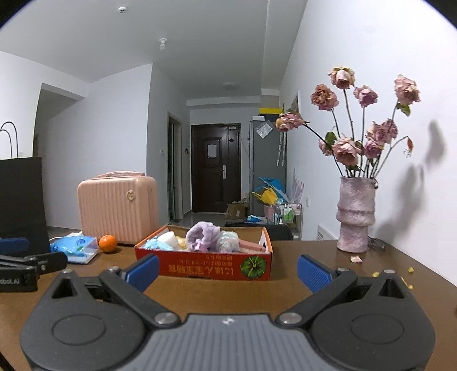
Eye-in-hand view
I'm curious, is the lilac towel near (205, 237) wider than 10 cm?
=> No.
How far should the cardboard box near (216, 266) move left/right, up/down and forward/back, in the camera's frame, to reach where the lilac towel near (205, 237) is?
=> Left 3.0 cm, up 5.8 cm, forward 5.1 cm.
